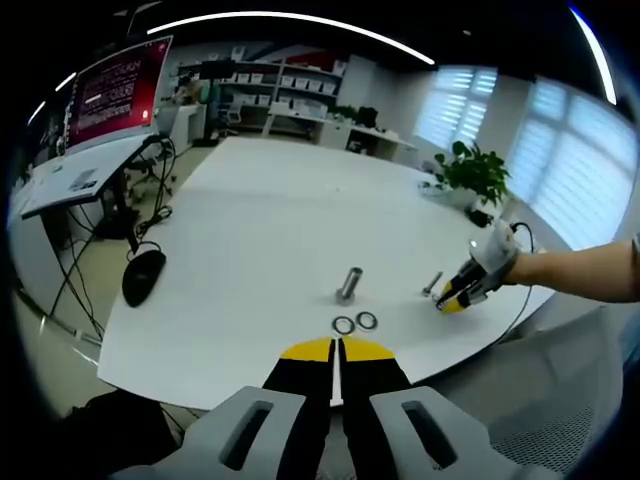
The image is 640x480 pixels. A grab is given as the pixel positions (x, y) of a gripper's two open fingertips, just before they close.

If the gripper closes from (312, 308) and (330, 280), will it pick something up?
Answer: No

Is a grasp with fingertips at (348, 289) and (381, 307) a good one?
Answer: No

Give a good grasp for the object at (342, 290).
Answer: [[335, 278], [365, 291]]

